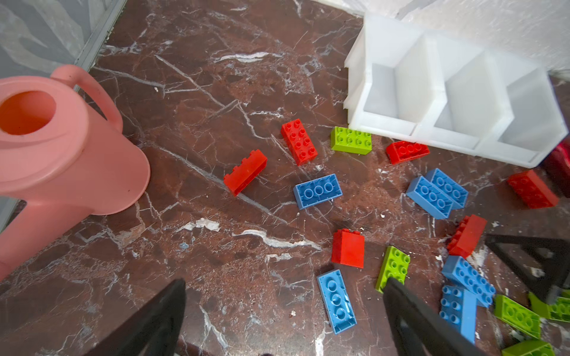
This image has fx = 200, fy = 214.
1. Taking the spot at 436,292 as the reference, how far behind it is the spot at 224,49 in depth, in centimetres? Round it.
6
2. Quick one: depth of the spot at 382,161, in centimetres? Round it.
35
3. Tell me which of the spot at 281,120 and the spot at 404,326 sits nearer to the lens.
spot at 404,326
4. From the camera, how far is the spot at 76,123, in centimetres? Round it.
16
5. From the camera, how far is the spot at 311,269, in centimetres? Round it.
28
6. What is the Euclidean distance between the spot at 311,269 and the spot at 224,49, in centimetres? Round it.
37
